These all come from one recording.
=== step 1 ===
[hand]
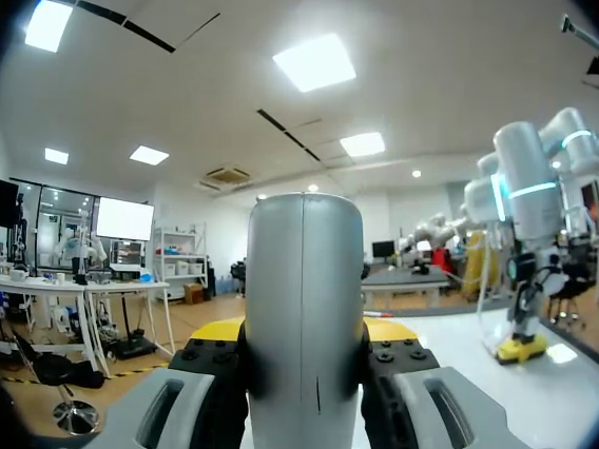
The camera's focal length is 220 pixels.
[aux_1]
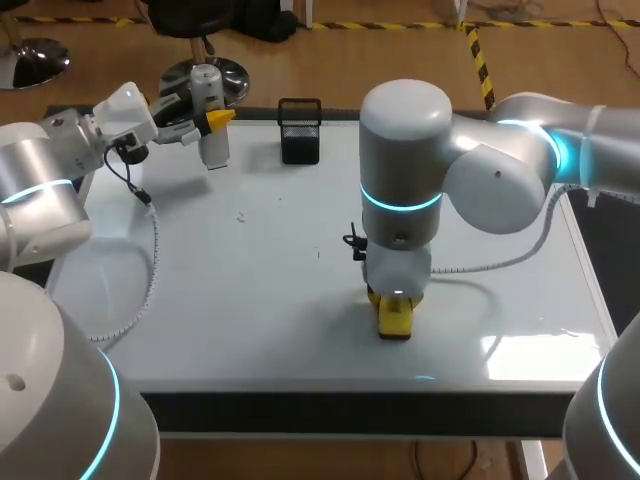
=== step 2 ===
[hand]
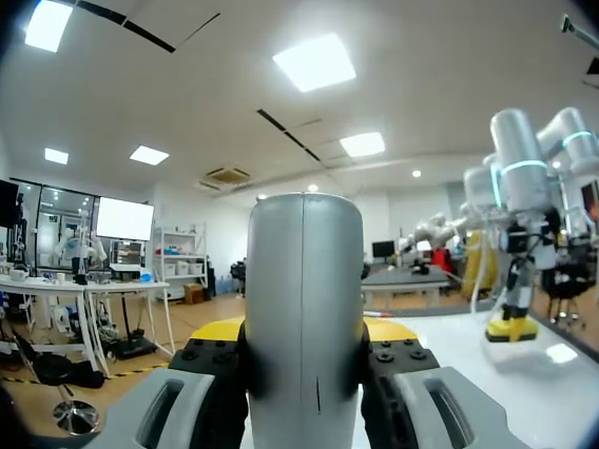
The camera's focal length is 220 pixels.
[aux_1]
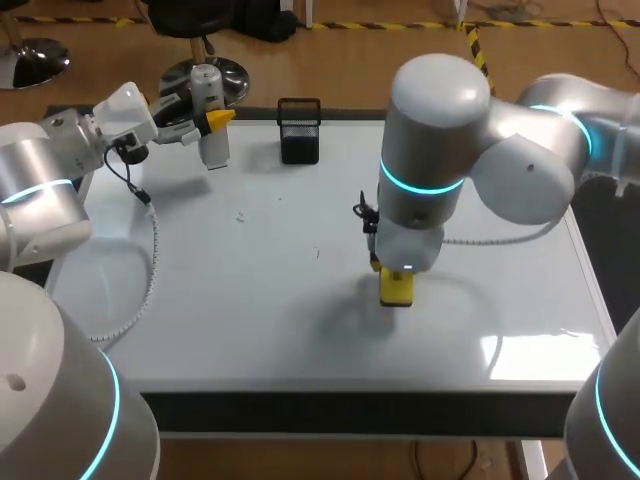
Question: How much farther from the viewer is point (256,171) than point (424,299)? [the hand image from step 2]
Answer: 3.1 feet.

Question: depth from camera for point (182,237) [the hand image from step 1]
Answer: 14.9 feet.

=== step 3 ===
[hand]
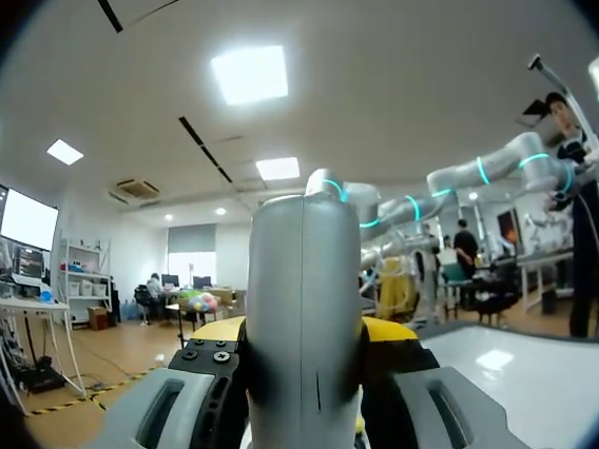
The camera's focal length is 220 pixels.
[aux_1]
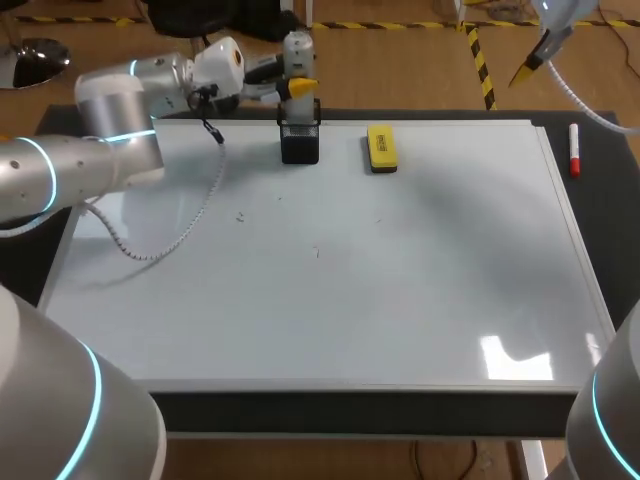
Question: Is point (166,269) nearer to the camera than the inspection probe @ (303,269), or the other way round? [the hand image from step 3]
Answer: The inspection probe @ (303,269).

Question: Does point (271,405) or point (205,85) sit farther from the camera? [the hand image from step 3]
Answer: Point (205,85).

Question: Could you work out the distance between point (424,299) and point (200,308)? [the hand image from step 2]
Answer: 13.0 feet.

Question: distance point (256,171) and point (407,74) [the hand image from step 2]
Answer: 10.5 feet.

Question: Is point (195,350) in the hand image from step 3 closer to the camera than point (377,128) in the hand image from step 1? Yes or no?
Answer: Yes.

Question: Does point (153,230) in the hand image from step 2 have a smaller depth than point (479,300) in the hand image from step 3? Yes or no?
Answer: No.

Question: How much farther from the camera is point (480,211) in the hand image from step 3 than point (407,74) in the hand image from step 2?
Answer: 7.4 feet.

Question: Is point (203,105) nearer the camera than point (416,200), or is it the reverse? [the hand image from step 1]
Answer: Point (203,105).

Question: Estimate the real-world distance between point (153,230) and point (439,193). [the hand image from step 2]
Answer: 20.7 feet.

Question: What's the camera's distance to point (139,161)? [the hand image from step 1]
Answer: 10.3 feet.

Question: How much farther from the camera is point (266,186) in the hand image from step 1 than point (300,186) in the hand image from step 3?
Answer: 2.9 feet.

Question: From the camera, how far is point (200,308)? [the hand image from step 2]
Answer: 11.8 feet.

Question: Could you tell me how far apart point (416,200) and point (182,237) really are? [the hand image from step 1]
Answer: 17.4 feet.

